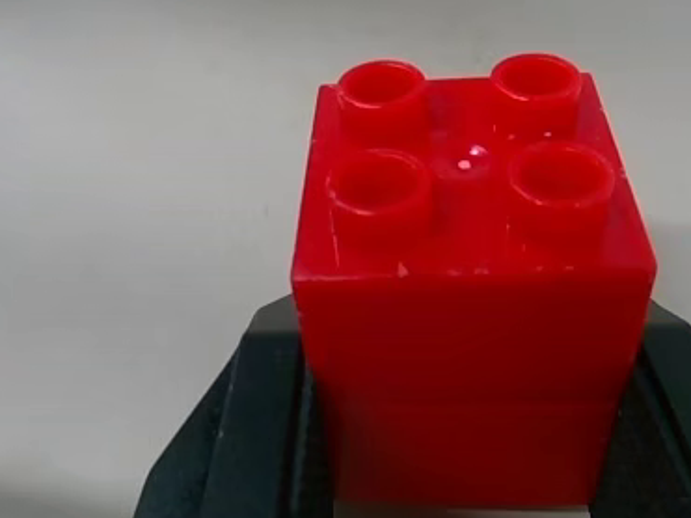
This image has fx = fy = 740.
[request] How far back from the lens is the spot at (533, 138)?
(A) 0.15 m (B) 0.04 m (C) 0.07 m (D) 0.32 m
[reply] C
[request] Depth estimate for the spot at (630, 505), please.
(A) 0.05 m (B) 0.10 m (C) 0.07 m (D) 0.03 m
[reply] C
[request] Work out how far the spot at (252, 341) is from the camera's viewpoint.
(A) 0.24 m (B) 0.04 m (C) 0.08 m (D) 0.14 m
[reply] C
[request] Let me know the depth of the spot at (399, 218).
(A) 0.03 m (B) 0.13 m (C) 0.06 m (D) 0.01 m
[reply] C
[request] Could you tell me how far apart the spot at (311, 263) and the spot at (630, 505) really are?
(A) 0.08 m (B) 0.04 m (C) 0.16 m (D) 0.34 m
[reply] B
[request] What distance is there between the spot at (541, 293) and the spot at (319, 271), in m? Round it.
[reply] 0.02 m
